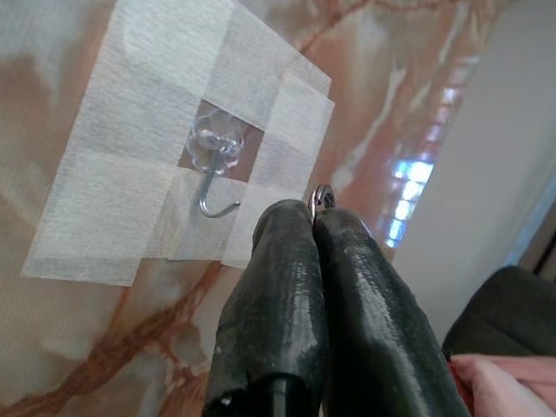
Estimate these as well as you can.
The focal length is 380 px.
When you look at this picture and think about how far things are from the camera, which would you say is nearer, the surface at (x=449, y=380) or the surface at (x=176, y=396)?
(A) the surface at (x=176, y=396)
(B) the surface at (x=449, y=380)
B
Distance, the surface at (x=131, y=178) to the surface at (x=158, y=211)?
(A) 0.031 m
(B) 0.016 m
B
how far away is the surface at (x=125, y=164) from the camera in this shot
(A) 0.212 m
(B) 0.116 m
B
